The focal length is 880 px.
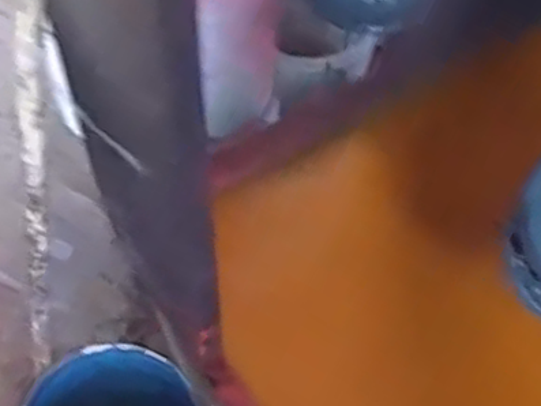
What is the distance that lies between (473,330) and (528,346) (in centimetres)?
8.3

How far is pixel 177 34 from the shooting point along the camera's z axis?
67.4 centimetres

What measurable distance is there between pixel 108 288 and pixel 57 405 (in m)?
0.413

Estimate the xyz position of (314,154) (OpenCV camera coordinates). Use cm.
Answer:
(7.1, -7.6, 142.9)

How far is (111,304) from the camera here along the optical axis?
1837 mm

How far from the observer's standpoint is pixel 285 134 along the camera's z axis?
4.706ft

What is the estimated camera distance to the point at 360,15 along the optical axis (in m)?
0.936

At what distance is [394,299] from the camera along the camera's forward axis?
1.369 metres

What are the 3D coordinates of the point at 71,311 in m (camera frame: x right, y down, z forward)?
(-0.417, 0.229, 1.827)

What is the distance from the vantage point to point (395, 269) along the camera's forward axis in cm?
137.4

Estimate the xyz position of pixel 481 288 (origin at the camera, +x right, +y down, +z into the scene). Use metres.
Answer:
(0.315, 0.128, 1.299)

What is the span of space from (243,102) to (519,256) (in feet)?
2.553

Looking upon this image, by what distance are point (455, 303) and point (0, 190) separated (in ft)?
3.209

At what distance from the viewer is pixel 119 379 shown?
58.74 inches

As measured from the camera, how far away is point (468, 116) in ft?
4.310

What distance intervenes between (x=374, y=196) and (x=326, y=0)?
1.686 feet

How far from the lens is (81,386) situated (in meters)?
1.456
